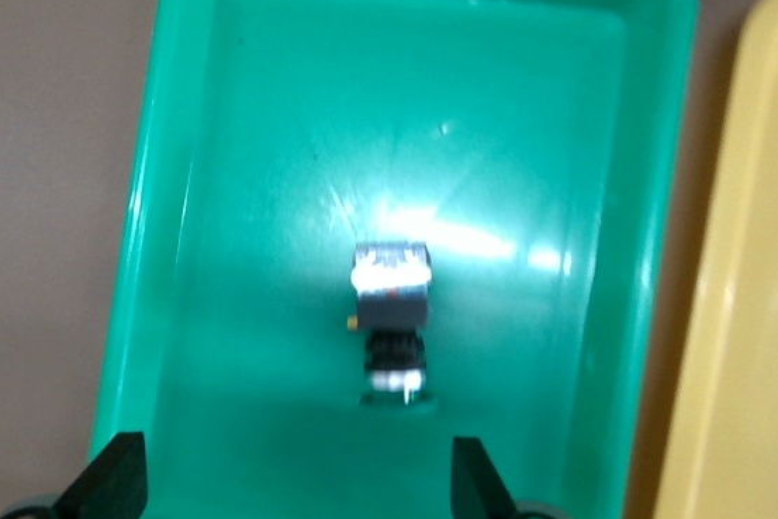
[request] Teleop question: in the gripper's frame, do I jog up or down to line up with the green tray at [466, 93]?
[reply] up
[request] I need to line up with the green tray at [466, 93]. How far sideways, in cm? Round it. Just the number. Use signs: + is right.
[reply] +8
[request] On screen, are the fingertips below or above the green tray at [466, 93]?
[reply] below
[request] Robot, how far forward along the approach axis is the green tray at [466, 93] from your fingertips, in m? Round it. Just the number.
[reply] 0.13
